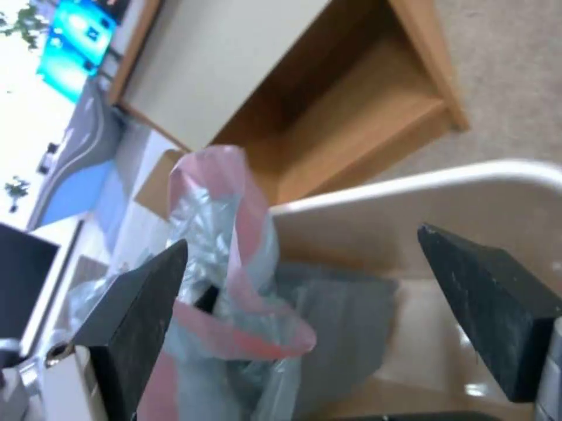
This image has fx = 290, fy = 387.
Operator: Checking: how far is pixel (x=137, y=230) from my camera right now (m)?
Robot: 1.996
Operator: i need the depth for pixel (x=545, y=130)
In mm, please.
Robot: 389
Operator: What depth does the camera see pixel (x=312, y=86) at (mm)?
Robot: 733
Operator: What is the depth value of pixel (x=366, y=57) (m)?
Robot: 0.607
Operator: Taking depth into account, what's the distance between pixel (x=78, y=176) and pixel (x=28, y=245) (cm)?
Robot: 123.4
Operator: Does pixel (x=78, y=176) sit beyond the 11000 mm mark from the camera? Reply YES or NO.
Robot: NO
